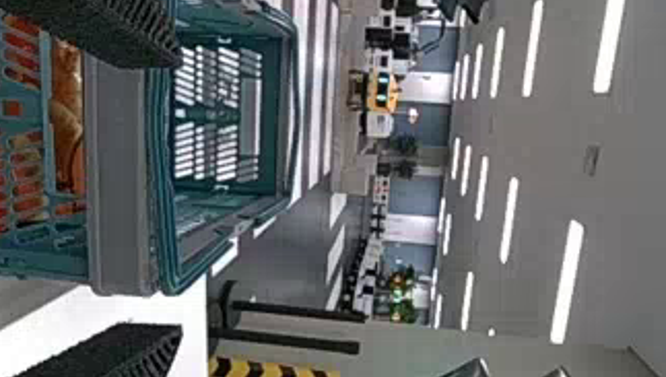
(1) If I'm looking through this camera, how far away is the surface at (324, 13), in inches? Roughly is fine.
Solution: ~201 inches
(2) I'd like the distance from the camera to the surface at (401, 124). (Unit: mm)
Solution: ~11781 millimetres
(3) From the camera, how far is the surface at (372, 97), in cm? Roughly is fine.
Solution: ~694 centimetres
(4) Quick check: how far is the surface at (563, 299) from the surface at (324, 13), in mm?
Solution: ~3919 millimetres
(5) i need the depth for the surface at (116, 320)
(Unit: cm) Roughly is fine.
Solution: ~47 centimetres
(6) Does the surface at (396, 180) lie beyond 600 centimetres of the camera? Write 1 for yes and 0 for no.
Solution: 1
